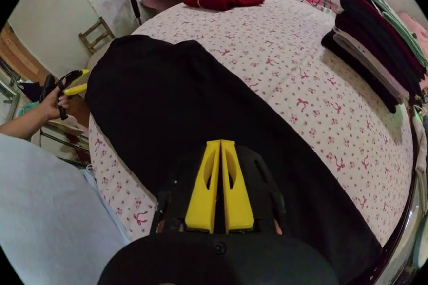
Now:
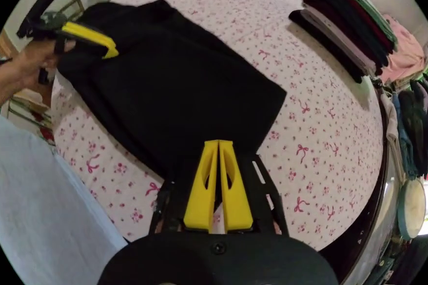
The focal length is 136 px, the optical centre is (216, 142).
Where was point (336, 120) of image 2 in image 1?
[368, 169]
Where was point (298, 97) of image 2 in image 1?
[334, 154]
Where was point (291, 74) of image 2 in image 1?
[329, 126]
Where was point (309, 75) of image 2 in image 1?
[347, 121]
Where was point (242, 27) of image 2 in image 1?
[277, 68]
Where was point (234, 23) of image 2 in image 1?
[269, 64]
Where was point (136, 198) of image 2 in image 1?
hidden
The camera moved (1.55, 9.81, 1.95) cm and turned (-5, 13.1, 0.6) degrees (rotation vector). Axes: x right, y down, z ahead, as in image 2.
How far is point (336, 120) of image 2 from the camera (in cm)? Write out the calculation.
Match in image 1: (368, 169)
Lens distortion: too large to triangulate
Depth by eye ≈ 26.4 cm
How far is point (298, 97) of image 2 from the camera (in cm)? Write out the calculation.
Match in image 1: (334, 154)
Lens distortion: too large to triangulate
Depth by eye ≈ 25.7 cm
